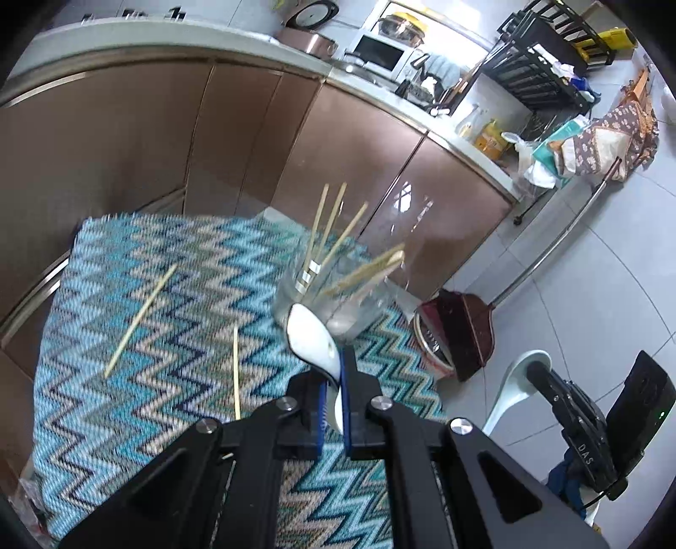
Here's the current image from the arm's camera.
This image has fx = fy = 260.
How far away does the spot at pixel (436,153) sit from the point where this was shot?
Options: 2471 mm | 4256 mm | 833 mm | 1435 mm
833 mm

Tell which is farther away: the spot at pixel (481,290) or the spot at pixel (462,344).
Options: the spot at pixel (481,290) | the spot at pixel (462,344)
the spot at pixel (481,290)

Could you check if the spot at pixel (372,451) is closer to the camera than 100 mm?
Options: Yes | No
Yes

